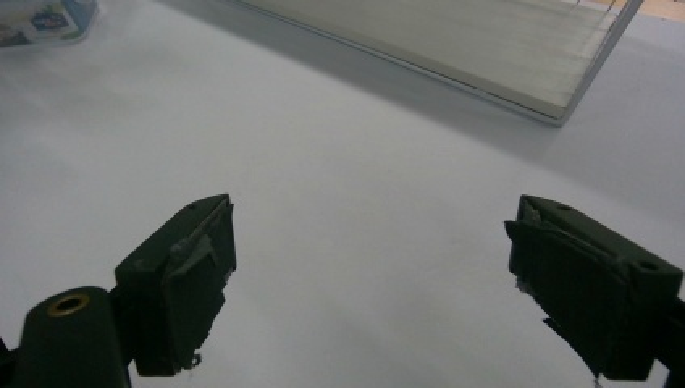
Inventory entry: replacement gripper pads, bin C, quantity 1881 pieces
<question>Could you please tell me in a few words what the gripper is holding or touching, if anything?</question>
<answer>Nothing; the gripper is empty.</answer>
<question>am i right that the spot at pixel x=41, y=20 is further from camera than the spot at x=672, y=131</question>
<answer>Yes.</answer>
<question>How long would a straight line from the spot at x=672, y=131 to the spot at pixel x=41, y=20 be?</question>
<answer>roughly 50.7 cm</answer>
<question>What's the depth to the spot at x=26, y=270?</question>
<answer>Roughly 18.8 cm from the viewpoint.</answer>
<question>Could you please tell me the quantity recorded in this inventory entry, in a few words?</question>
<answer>1881 pieces</answer>
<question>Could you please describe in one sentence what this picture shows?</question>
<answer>Two dark, worn gripper fingers are open above a plain white surface, with part of a flat, pale rectangular object with a raised edge at the top and part of a clear plastic item in the upper left corner.</answer>
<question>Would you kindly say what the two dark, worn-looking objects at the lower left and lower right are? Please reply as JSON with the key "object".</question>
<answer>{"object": "gripper fingers"}</answer>
